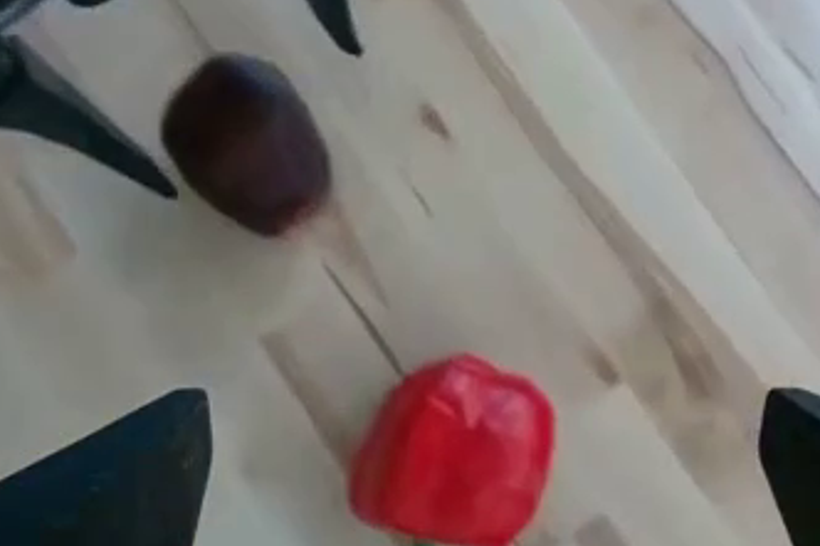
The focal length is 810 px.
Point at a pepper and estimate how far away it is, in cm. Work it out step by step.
Position in the image: (460, 448)
Endpoints: (389, 530), (534, 385)
Span in pixels = √((534 - 389)² + (530 - 385)²) = 205 px
Actual span ≈ 8.1 cm
Depth = focal length × actual span / span in pixels = 810 × 8.1 / 205 = 32.0 cm
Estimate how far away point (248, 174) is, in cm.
32.3
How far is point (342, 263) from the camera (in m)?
0.38
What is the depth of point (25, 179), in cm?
36.5
